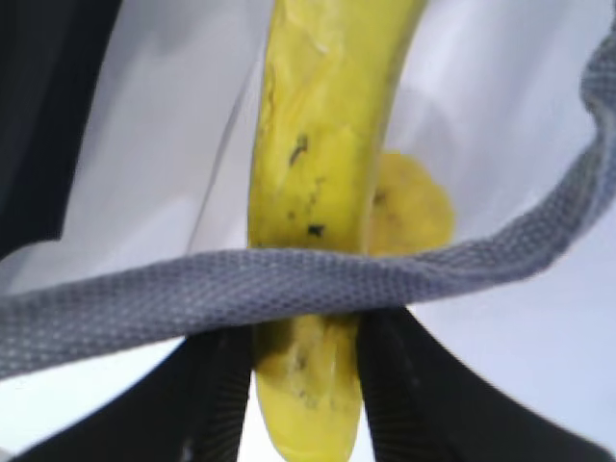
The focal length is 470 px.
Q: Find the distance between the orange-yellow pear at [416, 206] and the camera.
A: Depth: 9.7 inches.
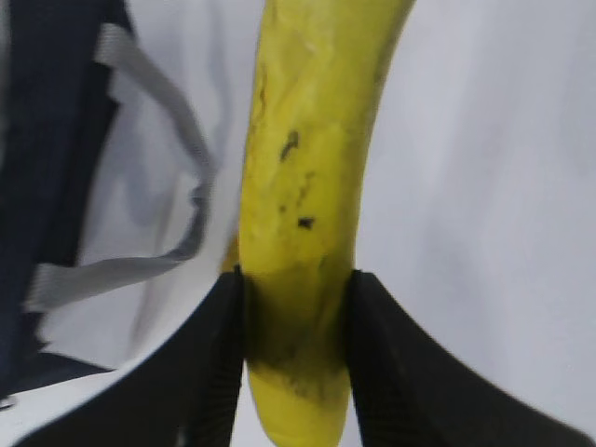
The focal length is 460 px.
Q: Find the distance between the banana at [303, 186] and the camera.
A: Depth: 3.8 inches.
